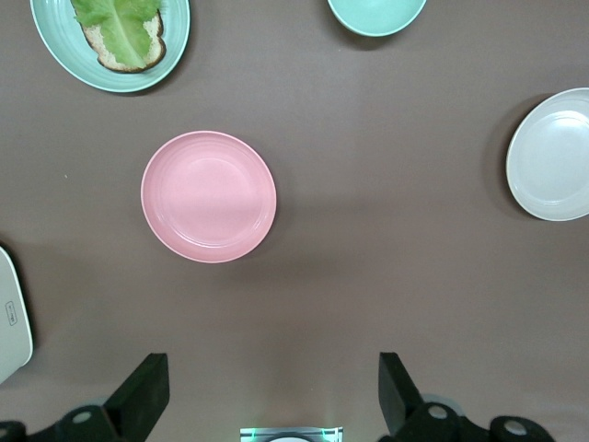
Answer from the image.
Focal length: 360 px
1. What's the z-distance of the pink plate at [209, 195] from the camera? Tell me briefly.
Estimated at 0.546 metres.
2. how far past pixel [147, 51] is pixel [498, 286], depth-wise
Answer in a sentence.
It's 0.140 metres deeper.
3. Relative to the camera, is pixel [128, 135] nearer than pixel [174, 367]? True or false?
true
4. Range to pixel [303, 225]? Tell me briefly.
Looks like 0.568 metres.
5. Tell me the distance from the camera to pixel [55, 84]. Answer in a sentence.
Pixel [55, 84] sits about 0.500 metres away.
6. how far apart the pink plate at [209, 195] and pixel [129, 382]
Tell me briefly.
0.441 metres or so.
